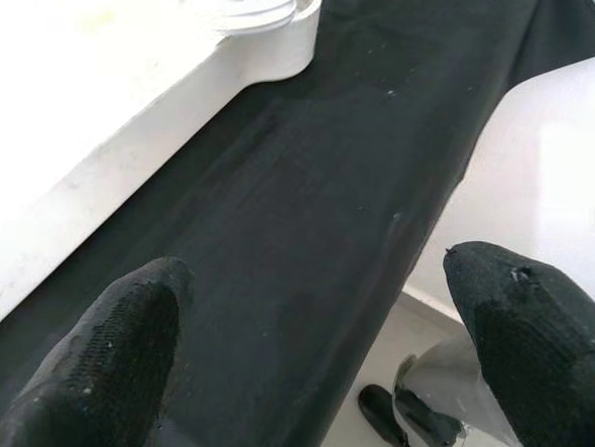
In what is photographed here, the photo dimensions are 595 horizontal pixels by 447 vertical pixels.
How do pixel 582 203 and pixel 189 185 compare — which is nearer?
pixel 189 185

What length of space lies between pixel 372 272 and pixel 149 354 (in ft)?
0.46

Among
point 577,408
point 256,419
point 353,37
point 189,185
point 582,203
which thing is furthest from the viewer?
point 582,203

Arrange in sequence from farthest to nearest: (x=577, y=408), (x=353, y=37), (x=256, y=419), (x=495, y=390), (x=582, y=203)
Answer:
(x=582, y=203) > (x=353, y=37) > (x=256, y=419) > (x=495, y=390) > (x=577, y=408)

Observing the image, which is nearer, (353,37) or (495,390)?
(495,390)

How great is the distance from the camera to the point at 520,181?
21.07 inches

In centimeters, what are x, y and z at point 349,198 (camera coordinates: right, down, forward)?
(2.8, -1.4, 22.2)

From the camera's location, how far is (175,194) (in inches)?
8.43

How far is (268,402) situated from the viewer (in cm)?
16.8

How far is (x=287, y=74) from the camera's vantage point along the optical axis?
0.26m

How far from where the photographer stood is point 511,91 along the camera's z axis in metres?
0.45

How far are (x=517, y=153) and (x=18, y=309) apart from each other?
0.53 meters

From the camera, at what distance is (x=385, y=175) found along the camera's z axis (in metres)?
0.23

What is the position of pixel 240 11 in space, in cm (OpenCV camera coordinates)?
(-2.7, -10.0, 19.1)

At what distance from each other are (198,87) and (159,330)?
0.15m

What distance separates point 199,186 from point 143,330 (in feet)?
0.49

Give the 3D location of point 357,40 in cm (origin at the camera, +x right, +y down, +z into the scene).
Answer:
(4.3, -13.0, 29.1)

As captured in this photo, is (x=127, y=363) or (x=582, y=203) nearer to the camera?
(x=127, y=363)

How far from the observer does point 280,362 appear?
0.577 ft

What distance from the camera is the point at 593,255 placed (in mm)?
564

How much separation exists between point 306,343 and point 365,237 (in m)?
0.06

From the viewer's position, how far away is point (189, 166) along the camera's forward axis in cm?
22.4

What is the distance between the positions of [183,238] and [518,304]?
16.1 cm
